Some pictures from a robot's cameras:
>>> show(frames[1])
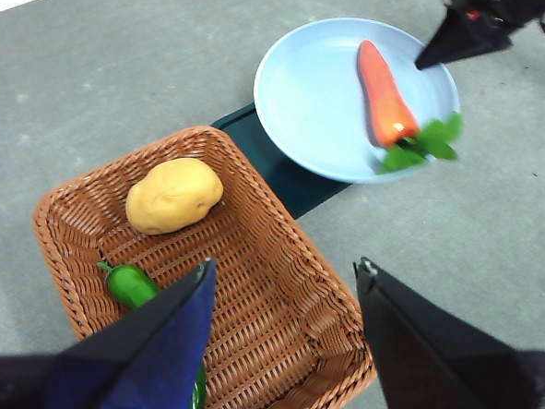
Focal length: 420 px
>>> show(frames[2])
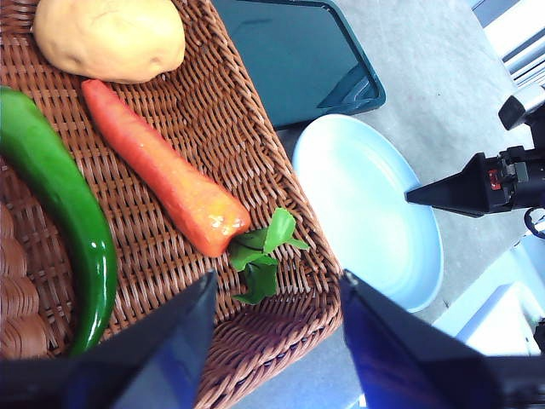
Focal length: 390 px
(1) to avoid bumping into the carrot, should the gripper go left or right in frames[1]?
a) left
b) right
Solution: a) left
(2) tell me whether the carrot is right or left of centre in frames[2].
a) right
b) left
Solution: b) left
